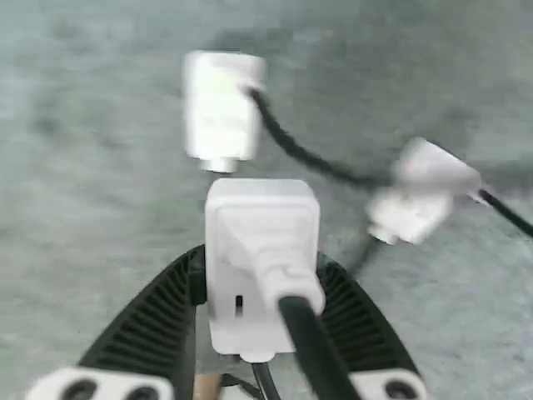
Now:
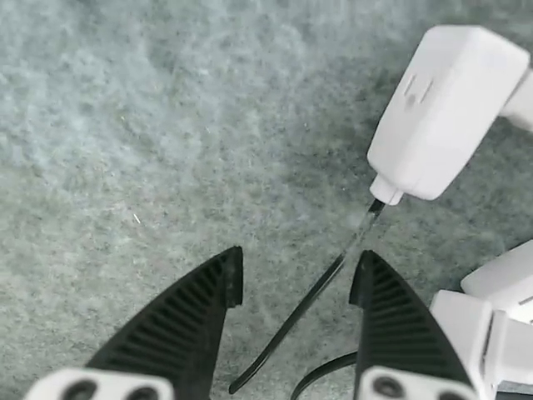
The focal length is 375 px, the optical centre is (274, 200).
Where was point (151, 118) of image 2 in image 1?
[111, 183]
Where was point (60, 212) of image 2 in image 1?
[81, 268]
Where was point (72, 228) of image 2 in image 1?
[92, 276]
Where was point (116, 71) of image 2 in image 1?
[80, 162]
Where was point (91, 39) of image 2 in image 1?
[59, 150]
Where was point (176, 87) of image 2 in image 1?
[118, 158]
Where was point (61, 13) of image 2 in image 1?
[37, 142]
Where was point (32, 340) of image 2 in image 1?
hidden
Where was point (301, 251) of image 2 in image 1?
hidden
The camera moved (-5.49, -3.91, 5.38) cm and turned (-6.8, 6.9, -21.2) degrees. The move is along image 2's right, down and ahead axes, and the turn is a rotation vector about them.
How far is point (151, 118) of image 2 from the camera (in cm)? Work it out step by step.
Match in image 1: (111, 183)
Lens distortion: small
Corrected for the turn = (111, 183) rotated by (6.8, -6.9, 21.2) degrees = (78, 65)
Parallax in x = 78 − 151 = -73 px
Pixels from centre = 78 − 274 = -196 px
Depth = (focal length × move right − pixels from centre × move ahead) ÷ parallax = (375 × (-5.49) − (-196) × 5.38) ÷ (-73) = (-2058.75 − (-1054.48)) ÷ (-73) = -1004.27 ÷ (-73) = 13.8 cm
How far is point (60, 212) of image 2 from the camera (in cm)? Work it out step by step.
Match in image 1: (81, 268)
Lens distortion: small
Corrected for the turn = (81, 268) rotated by (6.8, -6.9, 21.2) degrees = (17, 139)
Parallax in y = 139 − 212 = -73 px
Pixels from centre = 139 − 200 = -61 px
Depth = (focal length × move down − pixels from centre × move ahead) ÷ parallax = (375 × (-3.91) − (-61) × 5.38) ÷ (-73) = (-1466.25 − (-328.18)) ÷ (-73) = -1138.07 ÷ (-73) = 15.6 cm
